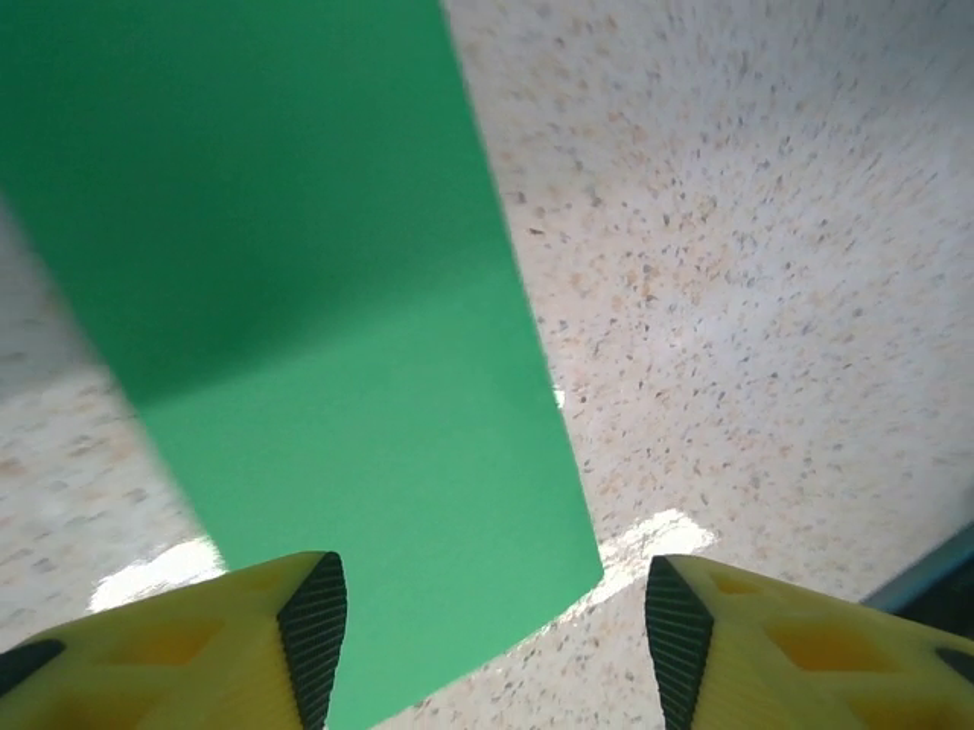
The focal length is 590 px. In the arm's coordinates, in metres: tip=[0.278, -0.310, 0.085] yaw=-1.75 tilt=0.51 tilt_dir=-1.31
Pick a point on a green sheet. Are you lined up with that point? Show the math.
Green sheet: pixel (248, 183)
Spot straight below the gripper: (371, 427)
Gap right in the image ≈ -0.025 m
Gap up in the image ≈ 0.063 m
Image right, in the arm's axes = (cos(yaw), sin(yaw)) = (cos(-1.75), sin(-1.75)) = (-0.178, -0.984)
Image up, in the arm's axes = (-sin(yaw), cos(yaw)) = (0.984, -0.178)
Move = gap right × image right + gap up × image up = -0.025 × (-0.178, -0.984) + 0.063 × (0.984, -0.178) = (0.066, 0.013) m
Goal = tip + move = (0.278, -0.310) + (0.066, 0.013) = (0.344, -0.297) m
Distance to move = √(0.066² + 0.013²) = 0.067 m
Lined up (within 0.02 m)? 0.067 ≥ 0.02, so no
